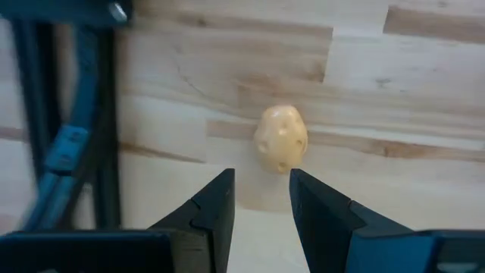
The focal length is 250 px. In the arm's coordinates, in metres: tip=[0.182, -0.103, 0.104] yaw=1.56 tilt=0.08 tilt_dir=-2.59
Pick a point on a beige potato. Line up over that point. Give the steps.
Beige potato: pixel (280, 138)
Going straight down, the gripper lands at: (262, 130)
Gap right in the picture ≈ 0.014 m
Gap up in the picture ≈ -0.005 m
Picture right, in the arm's axes = (cos(yaw), sin(yaw)) = (cos(1.56), sin(1.56)) = (0.011, 1.000)
Picture up, in the arm's axes = (-sin(yaw), cos(yaw)) = (-1.000, 0.011)
Move = gap right * picture right + gap up * picture up = 0.014 * (0.011, 1.000) + (-0.005) * (-1.000, 0.011) = (0.005, 0.014) m
New position = tip + move = (0.182, -0.103) + (0.005, 0.014) = (0.187, -0.089) m
Length of the move = sqrt(0.005^2 + 0.014^2) = 0.015 m
Lined up before moving (within 0.02 m)? 0.015 < 0.02, so yes
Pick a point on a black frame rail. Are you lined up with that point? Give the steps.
Black frame rail: pixel (47, 83)
Going straight down, the gripper lands at: (262, 130)
Gap right in the picture ≈ -0.183 m
Gap up in the picture ≈ 0.037 m
Picture right, in the arm's axes = (cos(yaw), sin(yaw)) = (cos(1.56), sin(1.56)) = (0.011, 1.000)
Picture up, in the arm's axes = (-sin(yaw), cos(yaw)) = (-1.000, 0.011)
Move = gap right * picture right + gap up * picture up = -0.183 * (0.011, 1.000) + 0.037 * (-1.000, 0.011) = (-0.039, -0.183) m
New position = tip + move = (0.182, -0.103) + (-0.039, -0.183) = (0.143, -0.286) m
Length of the move = sqrt((-0.039)^2 + (-0.183)^2) = 0.187 m
Lined up (within 0.02 m)? 0.187 >= 0.02, so no
